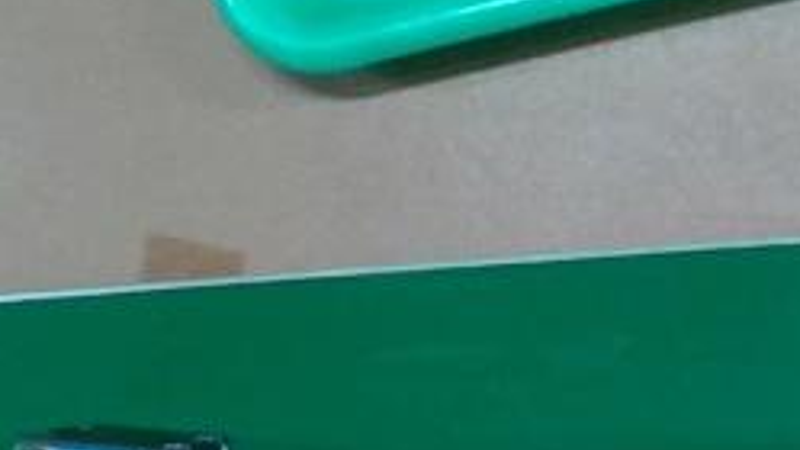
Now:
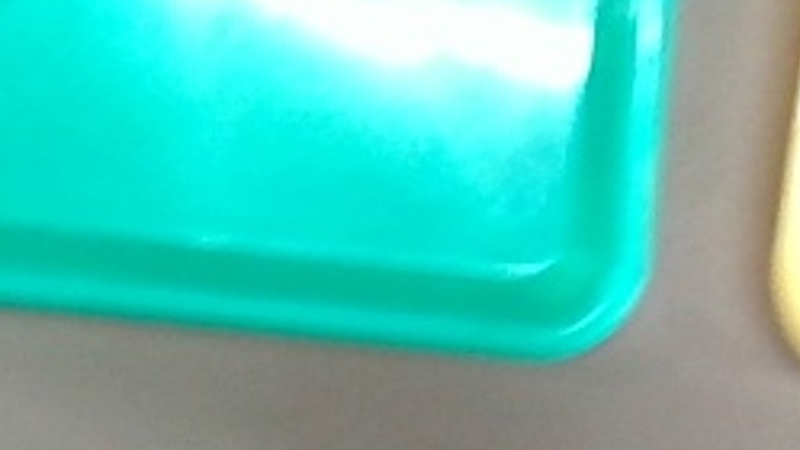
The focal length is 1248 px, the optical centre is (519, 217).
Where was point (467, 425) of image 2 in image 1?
out of view
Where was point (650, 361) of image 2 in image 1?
out of view
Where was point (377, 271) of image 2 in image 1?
out of view
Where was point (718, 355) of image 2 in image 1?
out of view
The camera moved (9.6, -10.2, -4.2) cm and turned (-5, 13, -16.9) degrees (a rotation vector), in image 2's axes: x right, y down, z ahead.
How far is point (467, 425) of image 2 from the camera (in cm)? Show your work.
Same point in image 1: out of view, so can't triangulate
Depth ≈ 36.0 cm
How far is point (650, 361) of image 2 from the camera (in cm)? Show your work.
Same point in image 1: out of view, so can't triangulate
Depth ≈ 36.1 cm
